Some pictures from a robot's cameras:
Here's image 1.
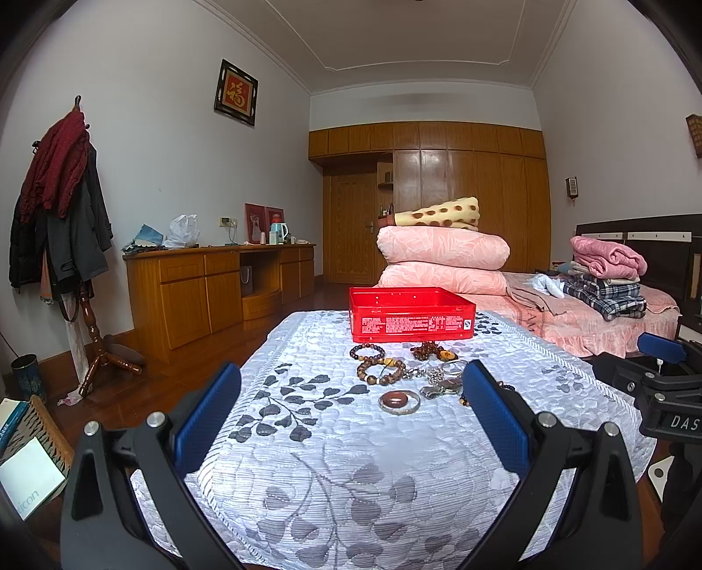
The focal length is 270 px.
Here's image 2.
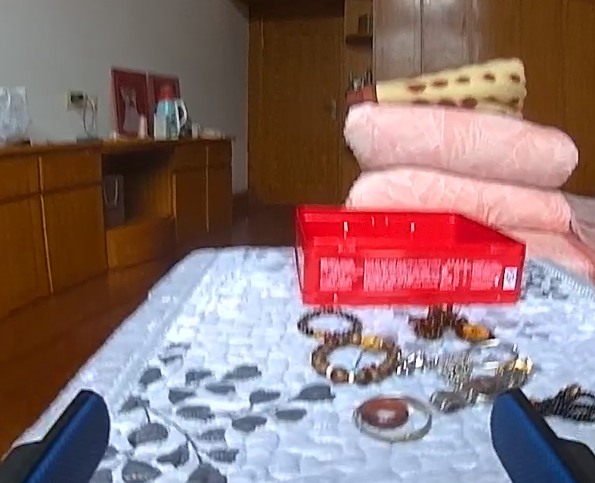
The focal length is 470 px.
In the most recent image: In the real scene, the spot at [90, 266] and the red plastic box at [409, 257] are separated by six feet, point to point.
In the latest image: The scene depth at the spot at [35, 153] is five feet.
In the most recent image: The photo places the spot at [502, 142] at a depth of four feet.
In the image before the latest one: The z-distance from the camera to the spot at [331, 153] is thirteen feet.
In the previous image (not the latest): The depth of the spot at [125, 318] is five feet.
